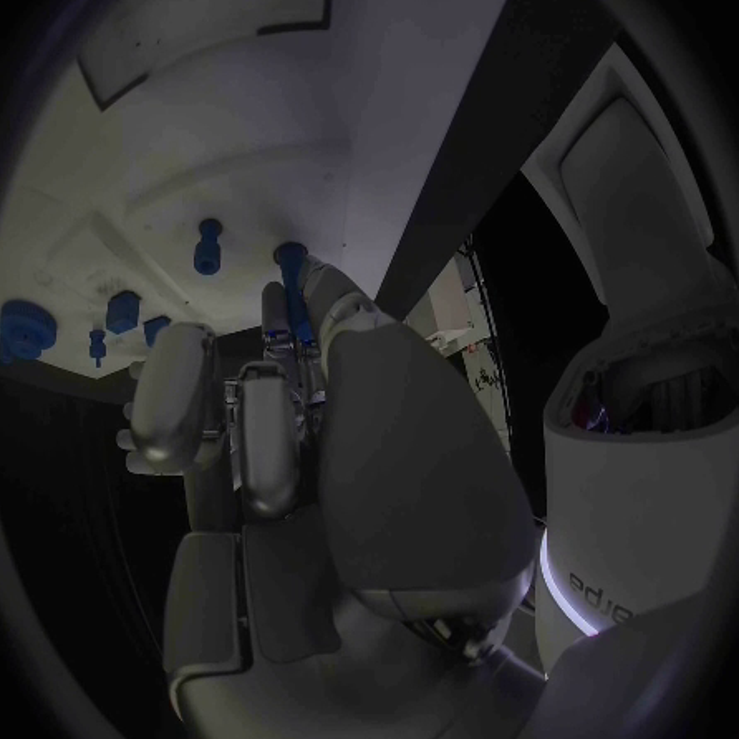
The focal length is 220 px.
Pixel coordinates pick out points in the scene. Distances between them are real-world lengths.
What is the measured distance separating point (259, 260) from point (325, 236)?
0.04 meters

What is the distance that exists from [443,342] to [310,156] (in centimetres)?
154.9

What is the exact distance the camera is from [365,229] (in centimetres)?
14.0

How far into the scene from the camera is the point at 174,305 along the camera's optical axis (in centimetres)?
12.5

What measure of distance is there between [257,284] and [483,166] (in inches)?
6.64

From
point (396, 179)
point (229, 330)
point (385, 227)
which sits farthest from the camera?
point (229, 330)

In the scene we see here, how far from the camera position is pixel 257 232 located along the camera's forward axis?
10.3 centimetres

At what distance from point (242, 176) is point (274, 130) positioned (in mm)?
21

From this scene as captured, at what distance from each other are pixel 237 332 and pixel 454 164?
8.99 inches

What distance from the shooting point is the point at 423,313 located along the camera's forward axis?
147.1cm

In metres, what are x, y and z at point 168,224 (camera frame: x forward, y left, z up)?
(0.071, 0.096, 0.056)

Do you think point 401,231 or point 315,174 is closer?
point 315,174

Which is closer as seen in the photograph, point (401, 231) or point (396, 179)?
point (396, 179)

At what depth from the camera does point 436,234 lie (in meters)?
0.17

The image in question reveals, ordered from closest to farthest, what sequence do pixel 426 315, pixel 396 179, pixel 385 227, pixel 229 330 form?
pixel 396 179
pixel 385 227
pixel 229 330
pixel 426 315

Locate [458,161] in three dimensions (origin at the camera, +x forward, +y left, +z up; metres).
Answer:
(0.105, -0.054, 0.099)

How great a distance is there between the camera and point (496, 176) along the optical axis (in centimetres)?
12.1

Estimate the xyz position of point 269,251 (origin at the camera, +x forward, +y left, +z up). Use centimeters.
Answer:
(11.9, 6.0, 5.8)

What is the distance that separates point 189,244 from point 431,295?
4.781 feet

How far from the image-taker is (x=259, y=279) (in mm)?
141

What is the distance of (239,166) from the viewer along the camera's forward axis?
0.07m

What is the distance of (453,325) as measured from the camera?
4.985 ft

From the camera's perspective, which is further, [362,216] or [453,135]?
[362,216]
